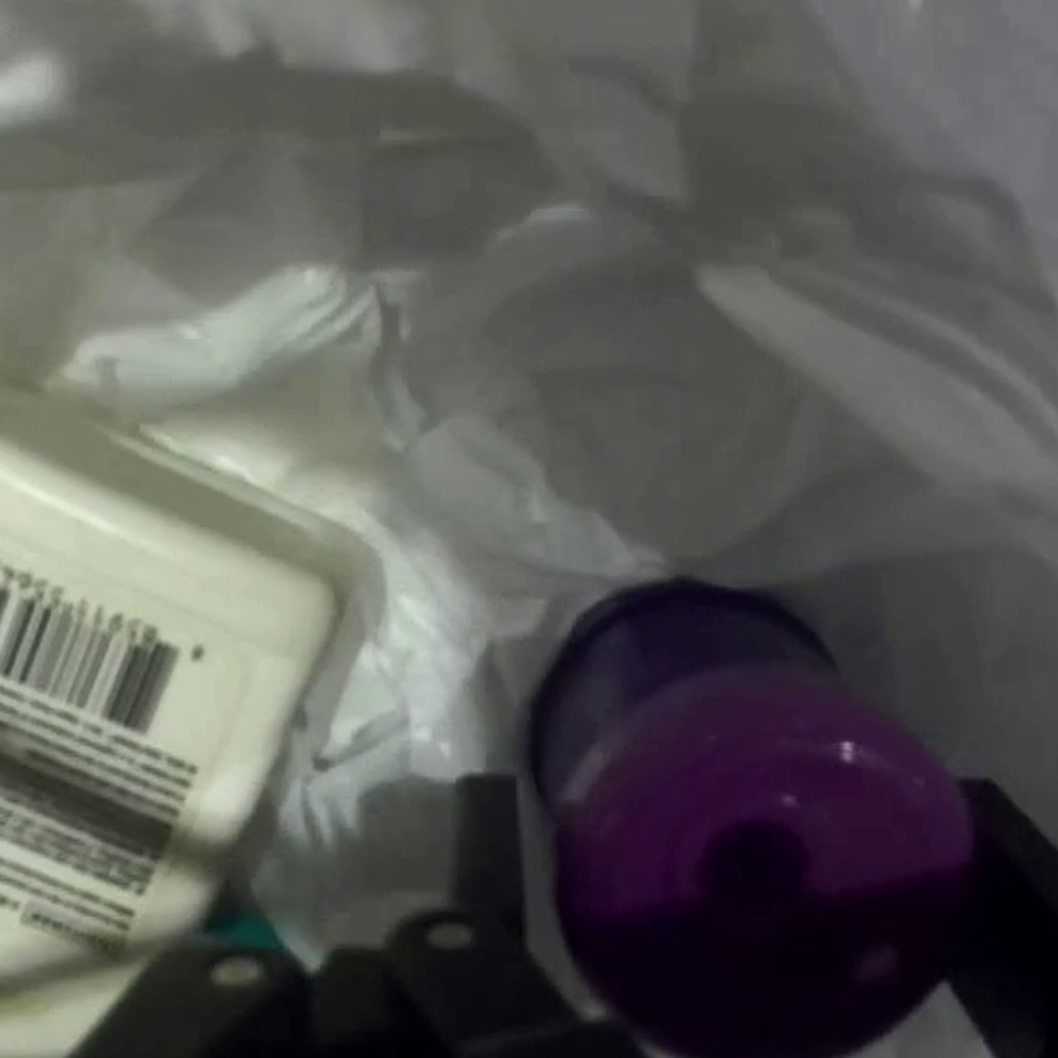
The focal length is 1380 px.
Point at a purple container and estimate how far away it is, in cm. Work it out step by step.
Position in the image: (759, 810)
Opposite edges: (584, 972), (859, 704)
Apparent span = √((859 − 584)² + (972 − 704)²) = 384 px
Real span ≈ 4.0 cm
Distance from the camera = focal length × real span ÷ apparent span = 1380 × 4.0 ÷ 384 = 14.4 cm
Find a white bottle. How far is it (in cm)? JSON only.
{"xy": [81, 618], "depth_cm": 15.6}
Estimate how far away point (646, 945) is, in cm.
14.5
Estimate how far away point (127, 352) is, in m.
0.176
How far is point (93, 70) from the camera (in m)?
0.163
